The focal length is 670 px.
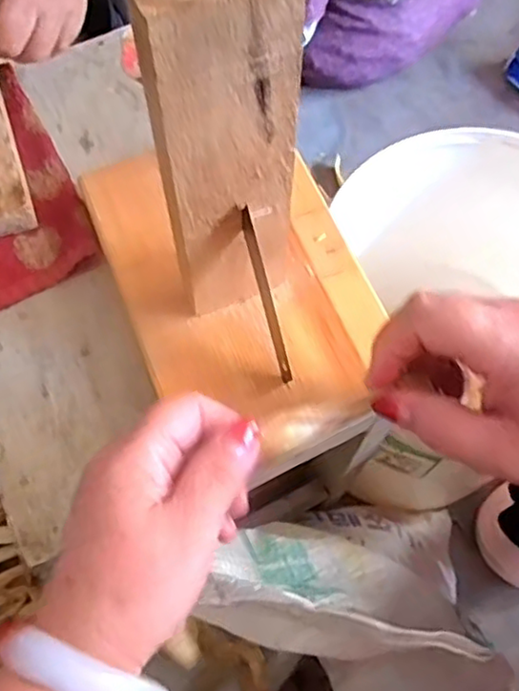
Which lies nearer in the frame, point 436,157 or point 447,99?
point 436,157

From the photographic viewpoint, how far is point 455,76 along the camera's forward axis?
1.108m

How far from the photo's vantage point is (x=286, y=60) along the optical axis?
0.844 feet

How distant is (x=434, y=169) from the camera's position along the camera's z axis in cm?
68.9

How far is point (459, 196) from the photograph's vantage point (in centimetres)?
69.1

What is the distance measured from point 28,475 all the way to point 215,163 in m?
0.203

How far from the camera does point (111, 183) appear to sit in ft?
1.416

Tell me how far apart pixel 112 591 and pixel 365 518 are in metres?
0.487

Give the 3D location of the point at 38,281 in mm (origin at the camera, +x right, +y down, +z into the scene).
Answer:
(-138, -40, 421)

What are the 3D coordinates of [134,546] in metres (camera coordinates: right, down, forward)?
(-0.044, 0.072, 0.235)

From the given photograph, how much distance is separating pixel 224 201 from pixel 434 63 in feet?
3.119

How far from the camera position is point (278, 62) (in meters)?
0.256

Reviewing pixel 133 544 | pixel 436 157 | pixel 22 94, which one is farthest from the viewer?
pixel 436 157

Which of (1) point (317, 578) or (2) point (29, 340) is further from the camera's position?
(1) point (317, 578)

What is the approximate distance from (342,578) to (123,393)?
263 millimetres

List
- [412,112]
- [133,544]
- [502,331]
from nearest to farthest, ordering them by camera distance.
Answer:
1. [133,544]
2. [502,331]
3. [412,112]

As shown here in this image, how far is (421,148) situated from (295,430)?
0.484 metres

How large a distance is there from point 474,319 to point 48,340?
0.262 m

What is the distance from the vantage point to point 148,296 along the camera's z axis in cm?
39.2

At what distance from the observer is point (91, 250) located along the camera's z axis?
42.6cm

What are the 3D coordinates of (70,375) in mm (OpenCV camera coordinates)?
(-113, 18, 400)

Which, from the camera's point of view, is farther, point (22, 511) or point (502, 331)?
point (22, 511)

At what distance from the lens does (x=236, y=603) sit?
0.389 m
